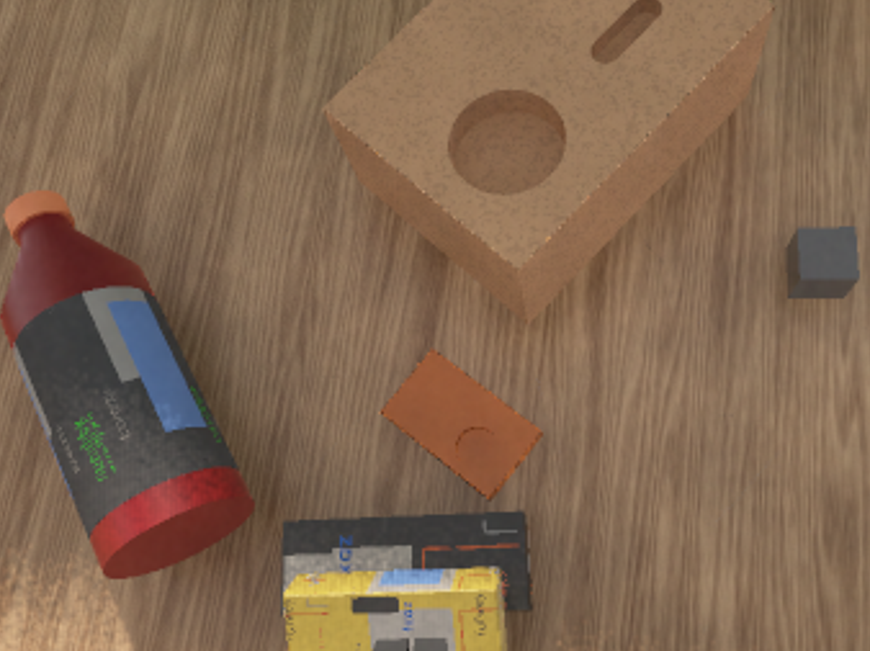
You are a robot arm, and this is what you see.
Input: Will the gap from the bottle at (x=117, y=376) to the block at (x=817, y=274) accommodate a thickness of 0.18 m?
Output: Yep
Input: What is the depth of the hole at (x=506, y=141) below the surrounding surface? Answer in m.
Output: 0.02
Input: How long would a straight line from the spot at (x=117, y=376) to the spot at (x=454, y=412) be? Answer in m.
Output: 0.15
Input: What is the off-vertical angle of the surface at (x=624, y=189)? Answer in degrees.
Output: 0
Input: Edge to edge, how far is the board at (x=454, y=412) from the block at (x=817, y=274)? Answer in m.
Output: 0.13
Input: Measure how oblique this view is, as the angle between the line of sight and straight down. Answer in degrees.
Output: 21
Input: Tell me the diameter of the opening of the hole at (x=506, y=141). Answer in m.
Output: 0.05
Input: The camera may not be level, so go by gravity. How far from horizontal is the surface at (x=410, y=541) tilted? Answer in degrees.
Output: 0
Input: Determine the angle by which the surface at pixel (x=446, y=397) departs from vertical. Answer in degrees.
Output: 90
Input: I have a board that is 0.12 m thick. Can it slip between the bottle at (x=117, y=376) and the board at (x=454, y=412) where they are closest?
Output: Nope
